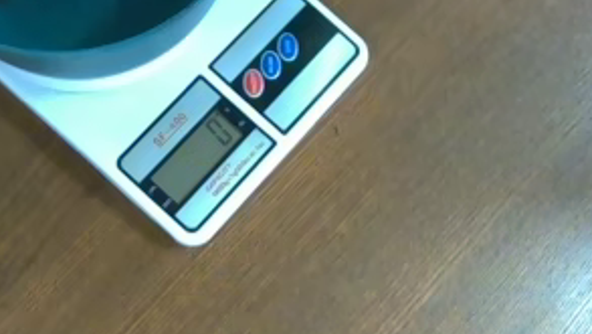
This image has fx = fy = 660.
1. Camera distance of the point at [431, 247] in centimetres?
approximately 36.7 cm
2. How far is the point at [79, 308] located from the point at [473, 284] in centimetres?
approximately 20.9 cm
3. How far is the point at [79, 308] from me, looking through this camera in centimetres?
approximately 32.9 cm
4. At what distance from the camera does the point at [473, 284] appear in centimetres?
approximately 36.4 cm
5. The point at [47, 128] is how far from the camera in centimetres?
approximately 35.7 cm
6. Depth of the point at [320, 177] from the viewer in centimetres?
approximately 37.0 cm
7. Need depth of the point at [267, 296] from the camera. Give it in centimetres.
approximately 34.6 cm
